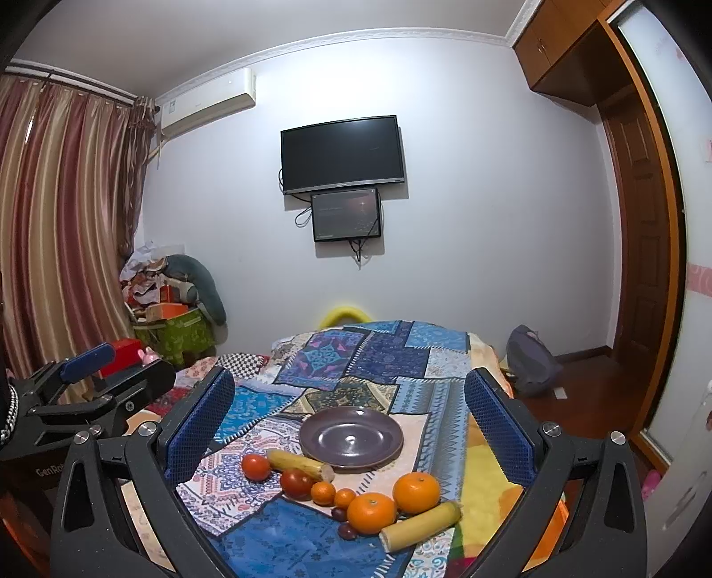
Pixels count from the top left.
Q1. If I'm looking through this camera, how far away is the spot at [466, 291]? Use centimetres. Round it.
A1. about 160 centimetres

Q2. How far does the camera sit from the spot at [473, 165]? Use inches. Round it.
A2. about 57 inches

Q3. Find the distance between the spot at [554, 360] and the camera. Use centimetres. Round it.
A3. about 131 centimetres

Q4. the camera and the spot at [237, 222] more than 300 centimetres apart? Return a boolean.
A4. false

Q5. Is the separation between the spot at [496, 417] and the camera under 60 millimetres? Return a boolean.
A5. false

